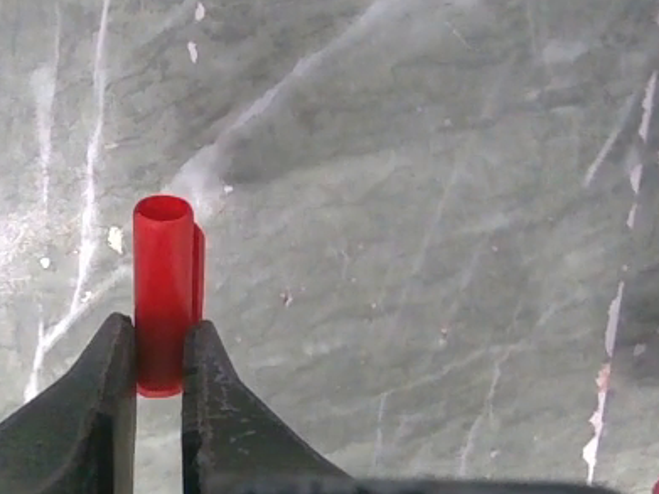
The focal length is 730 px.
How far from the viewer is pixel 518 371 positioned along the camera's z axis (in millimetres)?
226

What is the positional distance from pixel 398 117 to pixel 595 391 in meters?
0.109

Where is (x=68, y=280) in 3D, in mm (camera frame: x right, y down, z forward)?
(-69, 9, 185)

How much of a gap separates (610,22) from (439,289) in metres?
0.077

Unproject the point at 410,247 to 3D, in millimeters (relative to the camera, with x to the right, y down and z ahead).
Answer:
(20, 0, 200)

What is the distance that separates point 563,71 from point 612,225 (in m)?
0.046

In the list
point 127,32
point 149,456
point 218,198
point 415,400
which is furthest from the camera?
point 415,400

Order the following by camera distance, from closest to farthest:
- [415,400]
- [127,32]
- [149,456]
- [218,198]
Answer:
1. [149,456]
2. [127,32]
3. [218,198]
4. [415,400]

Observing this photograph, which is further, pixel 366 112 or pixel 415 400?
pixel 415 400

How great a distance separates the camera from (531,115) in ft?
0.623

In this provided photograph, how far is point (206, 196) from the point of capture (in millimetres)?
183

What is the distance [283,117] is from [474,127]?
0.047 metres

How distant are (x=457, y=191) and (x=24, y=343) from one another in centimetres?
12.3

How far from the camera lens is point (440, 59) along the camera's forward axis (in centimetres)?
17.9

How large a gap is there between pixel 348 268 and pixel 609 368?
0.287 feet

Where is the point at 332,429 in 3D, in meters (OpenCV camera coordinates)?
(0.000, 0.055, 0.223)

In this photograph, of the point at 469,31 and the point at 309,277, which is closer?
the point at 469,31

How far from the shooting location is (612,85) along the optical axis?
7.49 inches

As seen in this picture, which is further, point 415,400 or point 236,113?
point 415,400

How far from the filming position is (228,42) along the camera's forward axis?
16.7 cm

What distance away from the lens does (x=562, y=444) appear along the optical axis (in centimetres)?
24.1

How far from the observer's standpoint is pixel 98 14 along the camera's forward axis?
6.22 inches

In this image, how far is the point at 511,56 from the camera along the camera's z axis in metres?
0.182
